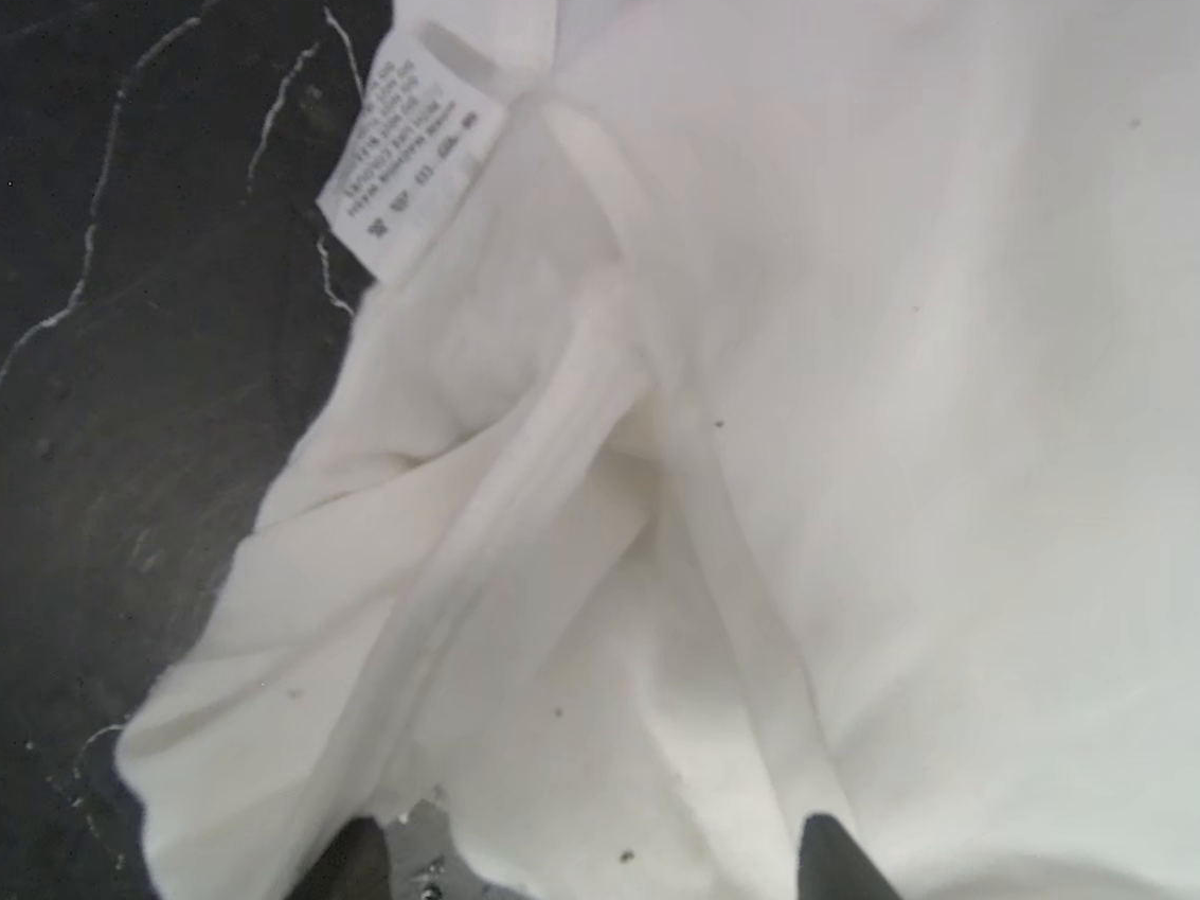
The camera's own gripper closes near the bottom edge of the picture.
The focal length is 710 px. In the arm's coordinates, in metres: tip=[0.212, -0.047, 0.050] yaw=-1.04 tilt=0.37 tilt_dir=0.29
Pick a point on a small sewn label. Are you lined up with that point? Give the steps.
Small sewn label: pixel (408, 152)
Spot straight below the gripper: (577, 709)
Gap right in the image ≈ -0.026 m
Gap up in the image ≈ 0.093 m
Image right, in the arm's axes = (cos(yaw), sin(yaw)) = (cos(-1.04), sin(-1.04)) = (0.506, -0.862)
Image up, in the arm's axes = (-sin(yaw), cos(yaw)) = (0.862, 0.506)
Move = gap right × image right + gap up × image up = -0.026 × (0.506, -0.862) + 0.093 × (0.862, 0.506) = (0.067, 0.069) m
Goal = tip + move = (0.212, -0.047) + (0.067, 0.069) = (0.279, 0.022) m
Distance to move = √(0.067² + 0.069²) = 0.096 m
Lined up (within 0.02 m)? 0.096 ≥ 0.02, so no
